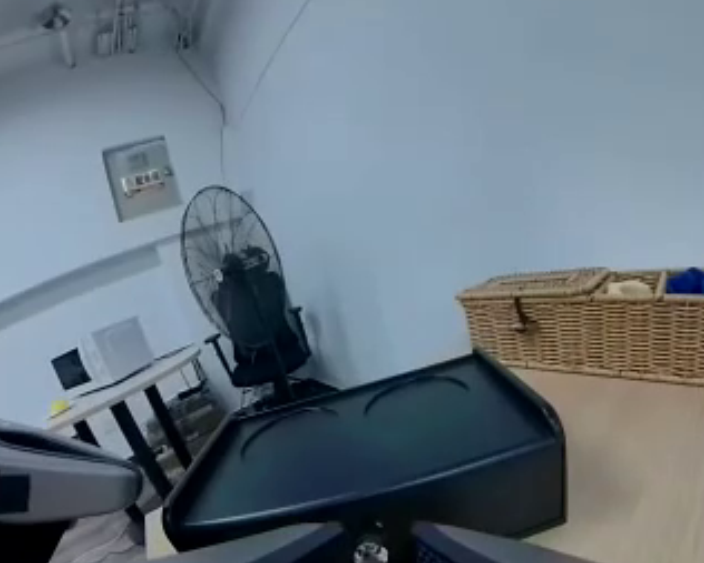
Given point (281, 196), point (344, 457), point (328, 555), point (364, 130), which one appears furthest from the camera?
point (281, 196)

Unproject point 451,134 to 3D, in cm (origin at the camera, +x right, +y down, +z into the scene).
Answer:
(29.0, -45.6, 99.5)

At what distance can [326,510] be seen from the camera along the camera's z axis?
0.151 meters

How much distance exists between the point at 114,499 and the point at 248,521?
74 mm

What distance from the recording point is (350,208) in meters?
1.525

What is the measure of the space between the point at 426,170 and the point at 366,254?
1.682 ft

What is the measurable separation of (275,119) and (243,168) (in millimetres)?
642

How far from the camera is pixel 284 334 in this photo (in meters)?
2.026

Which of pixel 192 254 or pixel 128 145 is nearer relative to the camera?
pixel 192 254

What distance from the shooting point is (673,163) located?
0.520m

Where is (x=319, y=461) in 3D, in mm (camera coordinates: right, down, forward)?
(-23, 115, 195)

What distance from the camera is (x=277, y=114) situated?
1845mm

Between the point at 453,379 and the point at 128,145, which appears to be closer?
the point at 453,379

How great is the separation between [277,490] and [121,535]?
6.235ft

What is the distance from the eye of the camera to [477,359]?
26.8 cm

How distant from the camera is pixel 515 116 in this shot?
2.648 ft

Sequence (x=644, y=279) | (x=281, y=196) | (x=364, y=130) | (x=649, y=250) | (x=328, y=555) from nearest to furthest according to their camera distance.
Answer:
(x=328, y=555) < (x=644, y=279) < (x=649, y=250) < (x=364, y=130) < (x=281, y=196)

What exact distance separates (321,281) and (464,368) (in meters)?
1.685

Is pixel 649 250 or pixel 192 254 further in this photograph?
pixel 192 254

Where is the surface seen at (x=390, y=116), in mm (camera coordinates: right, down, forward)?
(129, -591, 1183)

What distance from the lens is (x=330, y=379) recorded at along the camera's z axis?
2.291 metres

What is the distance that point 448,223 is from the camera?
1.097 m

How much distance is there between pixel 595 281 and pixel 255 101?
7.255ft
